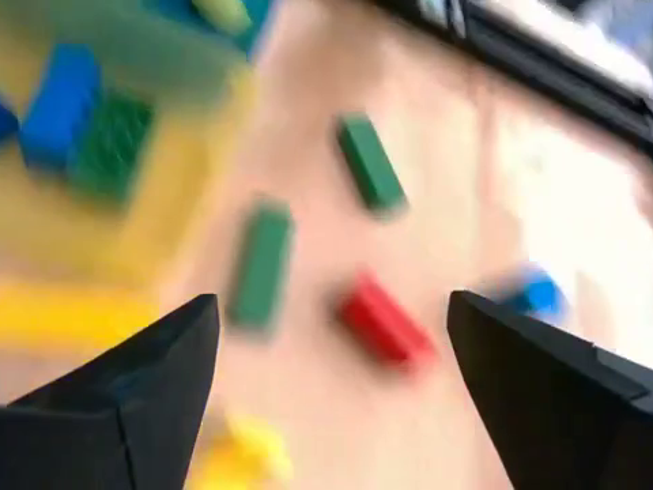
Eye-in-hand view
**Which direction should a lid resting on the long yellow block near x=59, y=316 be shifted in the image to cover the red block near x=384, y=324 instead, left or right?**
right

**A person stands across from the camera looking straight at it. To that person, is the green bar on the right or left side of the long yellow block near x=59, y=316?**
left

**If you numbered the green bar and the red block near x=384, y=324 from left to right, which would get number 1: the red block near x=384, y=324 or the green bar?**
the green bar

